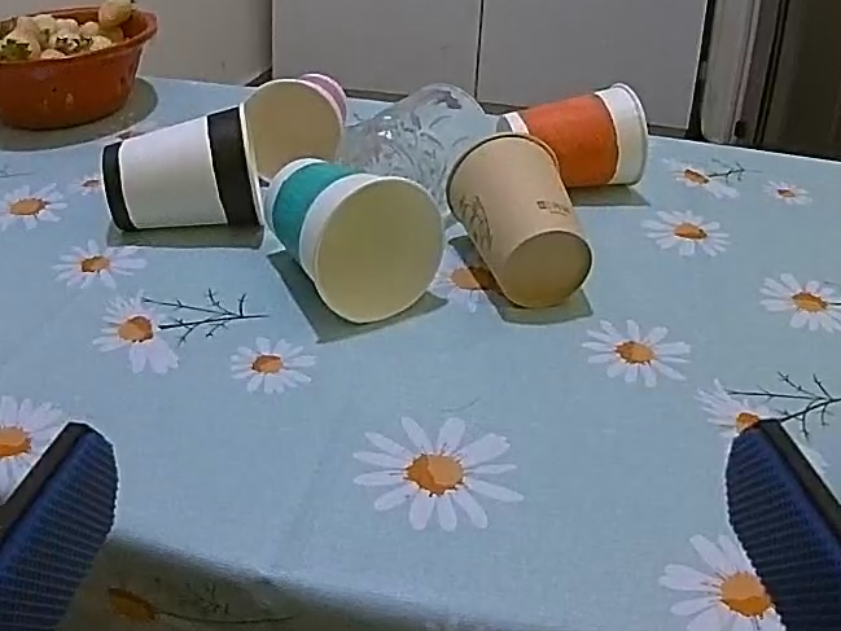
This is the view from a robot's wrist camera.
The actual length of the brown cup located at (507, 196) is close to 10.1 cm.
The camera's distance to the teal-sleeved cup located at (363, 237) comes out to 38.5 cm.
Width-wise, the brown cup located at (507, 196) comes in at 5.6 cm.
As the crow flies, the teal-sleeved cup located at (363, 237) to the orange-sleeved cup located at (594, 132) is 21.0 cm.
